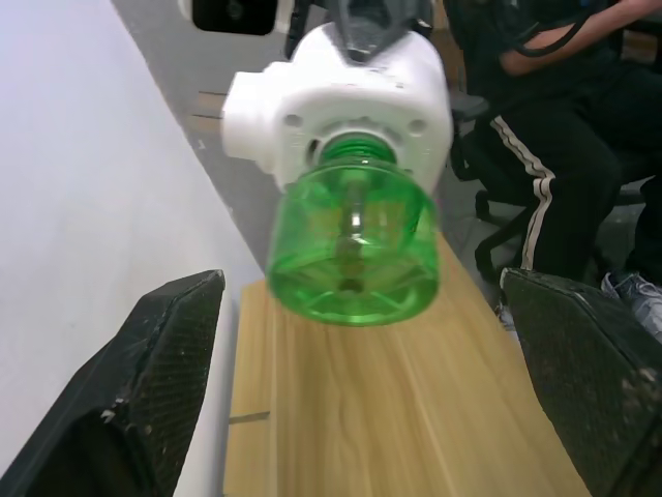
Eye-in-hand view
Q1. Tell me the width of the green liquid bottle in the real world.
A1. The green liquid bottle: about 1.7 inches.

